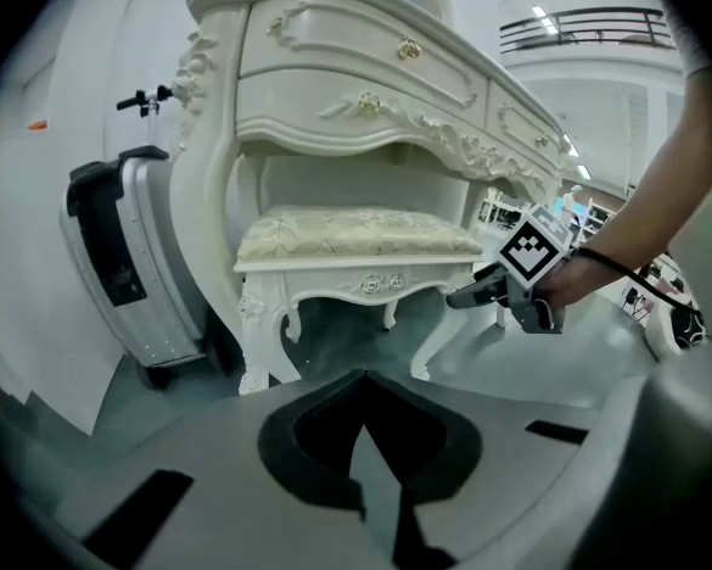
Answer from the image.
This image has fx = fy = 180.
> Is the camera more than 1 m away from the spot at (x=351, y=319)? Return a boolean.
false
